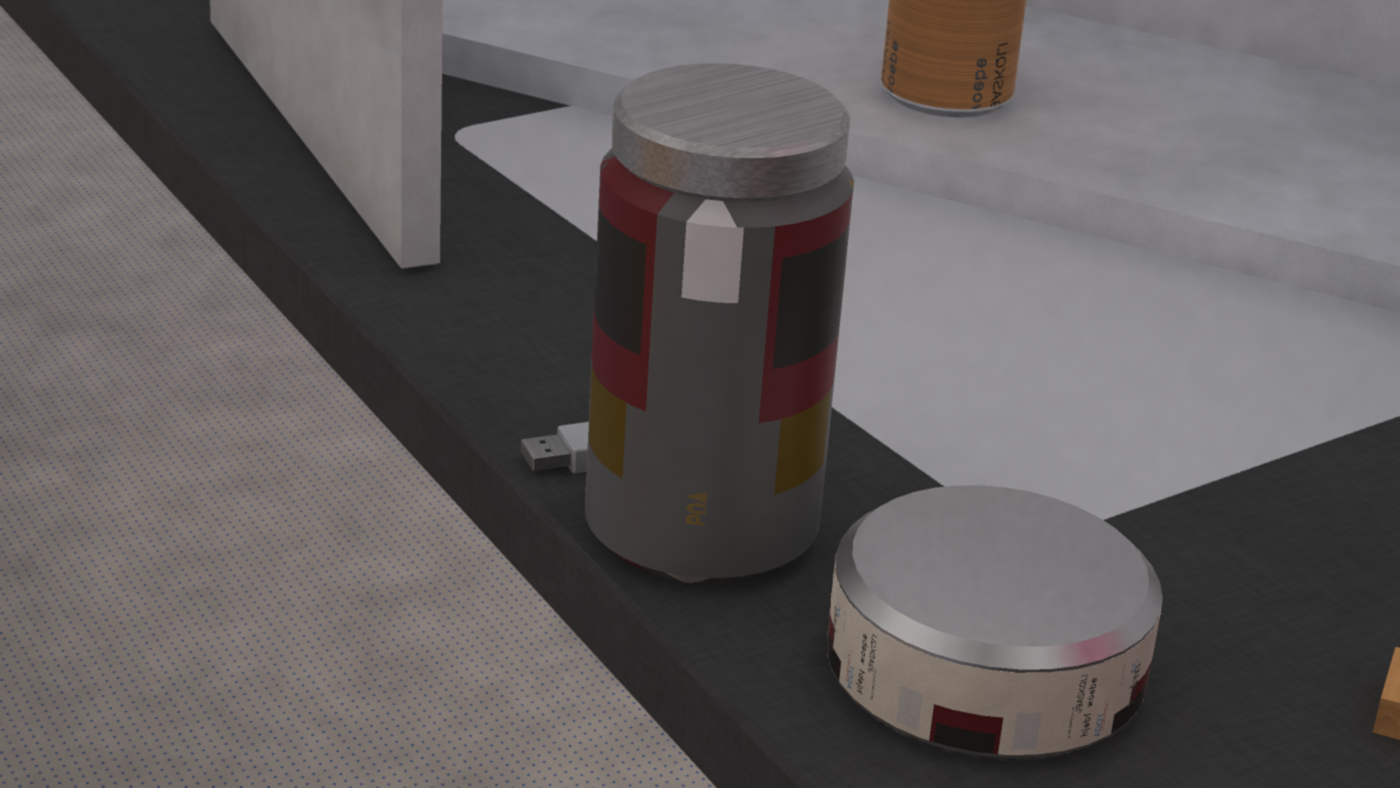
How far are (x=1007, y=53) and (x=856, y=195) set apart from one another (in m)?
0.09

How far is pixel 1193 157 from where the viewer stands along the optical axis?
3.021ft

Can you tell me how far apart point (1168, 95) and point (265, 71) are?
363 mm

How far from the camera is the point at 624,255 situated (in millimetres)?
630

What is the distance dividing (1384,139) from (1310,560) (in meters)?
0.30

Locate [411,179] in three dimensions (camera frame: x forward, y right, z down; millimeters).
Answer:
(813, -97, -72)

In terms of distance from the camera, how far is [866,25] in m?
1.03

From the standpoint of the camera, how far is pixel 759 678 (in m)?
0.63

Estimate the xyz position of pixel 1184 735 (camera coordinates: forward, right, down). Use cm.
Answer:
(62.3, 12.5, 8.8)

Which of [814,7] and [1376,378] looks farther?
[814,7]

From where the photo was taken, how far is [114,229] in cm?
239.0

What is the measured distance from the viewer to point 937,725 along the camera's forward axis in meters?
0.60

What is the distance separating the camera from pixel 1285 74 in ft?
3.30

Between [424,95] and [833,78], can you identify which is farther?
[833,78]

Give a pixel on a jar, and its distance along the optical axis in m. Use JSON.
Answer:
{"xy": [716, 319], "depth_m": 0.625}

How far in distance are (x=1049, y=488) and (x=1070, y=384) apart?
0.07 m

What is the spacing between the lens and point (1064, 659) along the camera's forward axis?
0.59 meters

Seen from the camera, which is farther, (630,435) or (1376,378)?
(1376,378)
